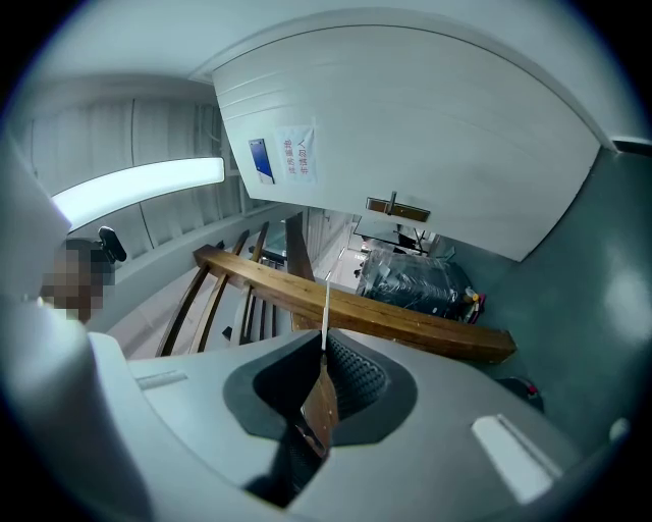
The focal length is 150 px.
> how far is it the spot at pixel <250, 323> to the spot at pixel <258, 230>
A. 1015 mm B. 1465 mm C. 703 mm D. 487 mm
B.
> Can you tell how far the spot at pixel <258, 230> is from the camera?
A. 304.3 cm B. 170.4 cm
B.
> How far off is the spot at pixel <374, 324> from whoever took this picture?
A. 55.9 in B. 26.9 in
B.
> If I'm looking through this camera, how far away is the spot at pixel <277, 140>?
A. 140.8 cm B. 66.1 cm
B.
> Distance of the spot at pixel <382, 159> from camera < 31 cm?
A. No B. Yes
A.
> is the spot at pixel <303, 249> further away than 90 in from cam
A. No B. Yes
A.
